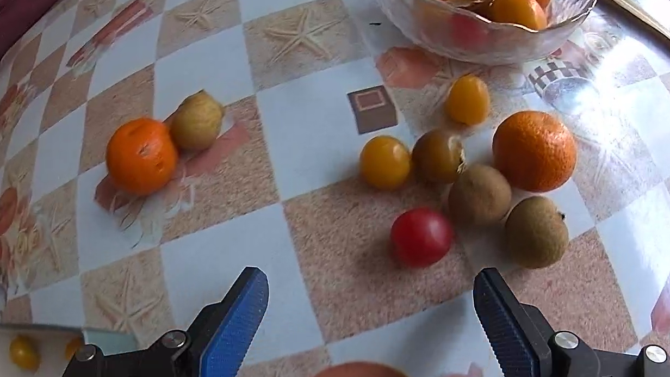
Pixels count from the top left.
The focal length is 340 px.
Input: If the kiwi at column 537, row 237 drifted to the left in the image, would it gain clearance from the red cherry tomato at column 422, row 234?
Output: no
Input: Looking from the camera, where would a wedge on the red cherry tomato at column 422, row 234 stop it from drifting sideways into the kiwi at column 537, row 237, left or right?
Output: right
